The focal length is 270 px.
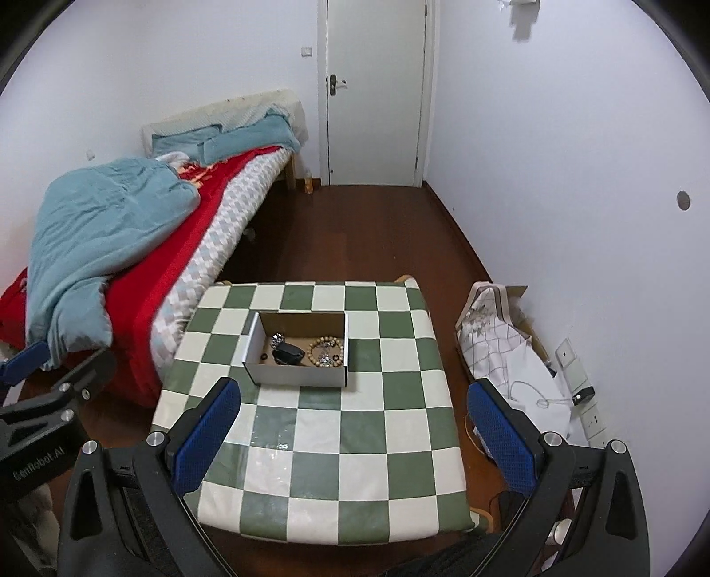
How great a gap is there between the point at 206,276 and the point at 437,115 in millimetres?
2102

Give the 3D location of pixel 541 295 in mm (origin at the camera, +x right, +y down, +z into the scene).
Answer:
(734, -23, 887)

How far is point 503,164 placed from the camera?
1.05 m

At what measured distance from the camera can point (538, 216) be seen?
871 mm

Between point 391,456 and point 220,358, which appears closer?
point 391,456

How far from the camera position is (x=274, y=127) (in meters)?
1.74

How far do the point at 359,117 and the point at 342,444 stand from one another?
235.4cm

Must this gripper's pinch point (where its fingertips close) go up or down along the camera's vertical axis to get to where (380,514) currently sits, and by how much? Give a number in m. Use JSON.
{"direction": "down", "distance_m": 0.285}

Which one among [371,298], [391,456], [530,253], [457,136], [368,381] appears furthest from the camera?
[457,136]

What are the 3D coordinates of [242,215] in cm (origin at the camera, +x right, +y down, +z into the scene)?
(-45.9, -35.6, 103.3)

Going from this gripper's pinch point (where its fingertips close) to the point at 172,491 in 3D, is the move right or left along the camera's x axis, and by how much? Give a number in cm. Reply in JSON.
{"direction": "left", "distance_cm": 4.8}

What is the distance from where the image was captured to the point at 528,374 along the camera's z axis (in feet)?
2.44

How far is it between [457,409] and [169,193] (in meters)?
1.37

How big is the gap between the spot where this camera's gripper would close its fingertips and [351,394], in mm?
372

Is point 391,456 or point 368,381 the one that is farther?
point 368,381

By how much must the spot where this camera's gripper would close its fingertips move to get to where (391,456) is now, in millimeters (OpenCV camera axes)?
(61, 216, 264)

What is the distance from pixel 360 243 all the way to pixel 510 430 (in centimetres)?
164.1

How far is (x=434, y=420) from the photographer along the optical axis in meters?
0.44

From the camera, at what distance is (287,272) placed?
1.45 m

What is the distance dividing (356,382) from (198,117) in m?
2.54

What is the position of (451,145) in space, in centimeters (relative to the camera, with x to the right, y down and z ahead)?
(70.3, -111.9, 164.6)

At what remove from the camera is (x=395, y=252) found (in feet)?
5.26

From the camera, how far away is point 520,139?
0.87 m

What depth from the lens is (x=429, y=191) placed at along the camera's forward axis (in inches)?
88.58

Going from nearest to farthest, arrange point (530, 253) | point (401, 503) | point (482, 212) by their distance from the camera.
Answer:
point (401, 503) → point (530, 253) → point (482, 212)

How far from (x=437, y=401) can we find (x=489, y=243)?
1.13 metres

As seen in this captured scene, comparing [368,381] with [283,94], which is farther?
[283,94]
